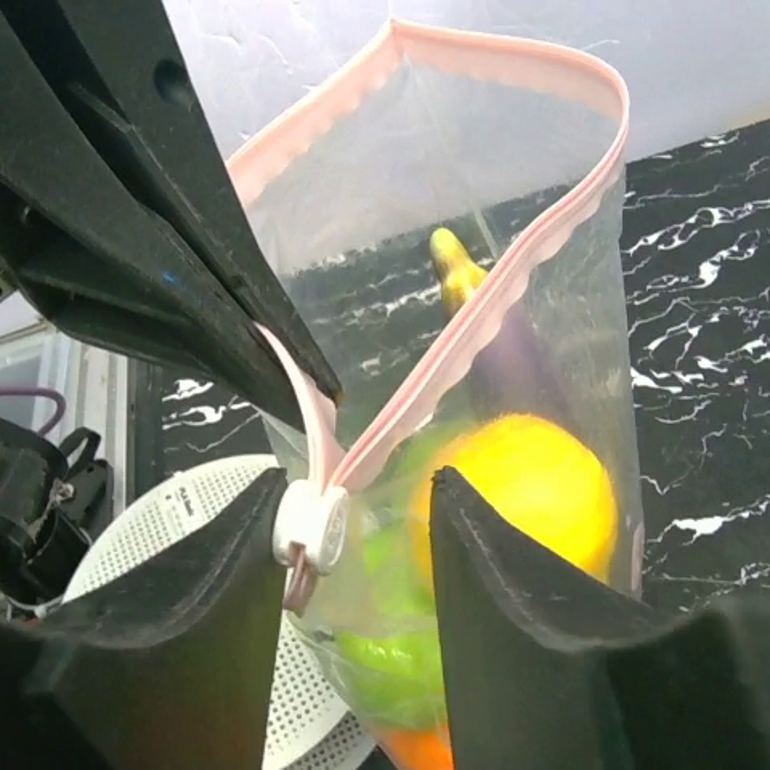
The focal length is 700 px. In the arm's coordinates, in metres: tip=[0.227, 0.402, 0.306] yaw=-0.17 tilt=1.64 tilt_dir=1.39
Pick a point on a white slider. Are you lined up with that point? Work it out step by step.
White slider: at (312, 526)
Where the gripper would land if lowered vertically: (358, 481)
Error right in the image: about -0.005 m
Error up in the image: about -0.021 m
Image right, in the arm's axes = (cos(yaw), sin(yaw)) = (cos(-0.17), sin(-0.17)) = (0.986, -0.169)
Image up, in the arm's axes = (-sin(yaw), cos(yaw)) = (0.169, 0.986)
Move = error right * image right + error up * image up = -0.005 * (0.986, -0.169) + (-0.021) * (0.169, 0.986) = (-0.008, -0.020) m
New position = tip + move = (0.227, 0.402) + (-0.008, -0.020) = (0.219, 0.382) m
Length of the move = sqrt((-0.008)^2 + (-0.020)^2) = 0.022 m
Lined up (within 0.02 m)? 0.022 >= 0.02, so no
